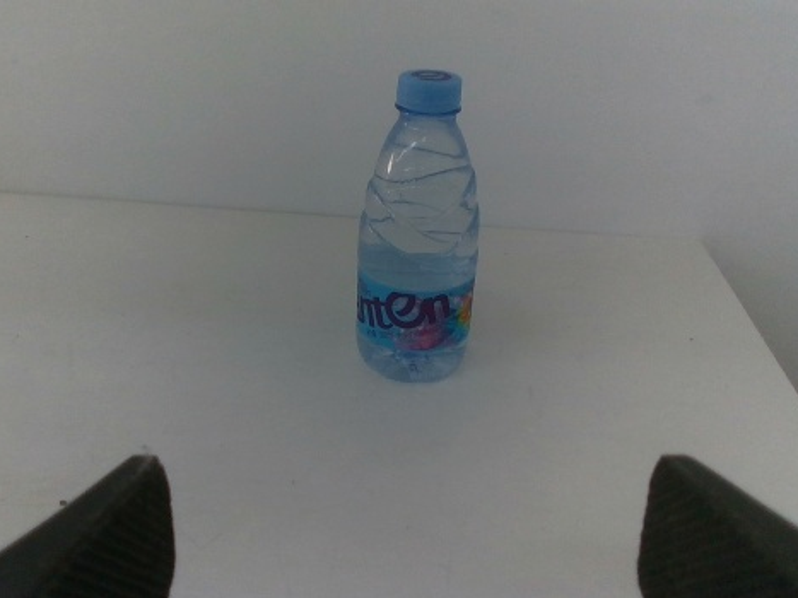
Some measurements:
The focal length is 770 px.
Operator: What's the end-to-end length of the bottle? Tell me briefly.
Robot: Somewhere around 6.6 inches.
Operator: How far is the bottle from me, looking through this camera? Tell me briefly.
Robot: About 15.4 inches.
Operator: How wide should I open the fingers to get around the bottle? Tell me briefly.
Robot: Approximately 2.5 inches.
